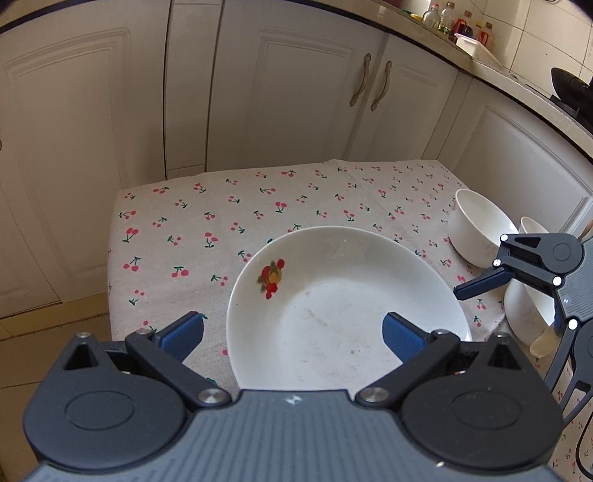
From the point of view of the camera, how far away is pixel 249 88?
45.2cm

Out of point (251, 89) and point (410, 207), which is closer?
point (410, 207)

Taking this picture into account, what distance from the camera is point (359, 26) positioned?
43.0cm

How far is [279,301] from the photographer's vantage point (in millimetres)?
197

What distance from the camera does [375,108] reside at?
622 millimetres

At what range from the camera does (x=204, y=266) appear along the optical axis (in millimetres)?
210

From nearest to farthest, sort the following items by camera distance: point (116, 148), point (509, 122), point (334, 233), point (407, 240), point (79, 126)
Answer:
point (334, 233) < point (407, 240) < point (79, 126) < point (116, 148) < point (509, 122)

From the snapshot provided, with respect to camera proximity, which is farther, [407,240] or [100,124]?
[100,124]

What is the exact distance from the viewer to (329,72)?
50.0cm

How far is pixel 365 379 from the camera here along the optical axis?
6.81 inches

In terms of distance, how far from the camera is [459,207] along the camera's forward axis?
263mm

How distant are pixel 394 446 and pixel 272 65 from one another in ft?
1.817

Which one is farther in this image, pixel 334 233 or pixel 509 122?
pixel 509 122

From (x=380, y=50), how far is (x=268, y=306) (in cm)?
62.3

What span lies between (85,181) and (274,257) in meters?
0.455

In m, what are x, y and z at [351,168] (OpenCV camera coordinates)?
(0.081, -0.112, 0.369)

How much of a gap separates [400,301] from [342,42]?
52.6 cm

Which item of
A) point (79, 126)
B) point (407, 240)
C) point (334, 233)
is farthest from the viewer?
point (79, 126)

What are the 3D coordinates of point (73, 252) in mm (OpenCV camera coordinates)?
(-505, 8, 484)

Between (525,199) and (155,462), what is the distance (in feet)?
3.006

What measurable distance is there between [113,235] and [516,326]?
1.326ft

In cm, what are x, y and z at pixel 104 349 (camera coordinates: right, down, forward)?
(-6.7, 3.5, 7.6)

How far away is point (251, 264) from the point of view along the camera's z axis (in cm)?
18.3
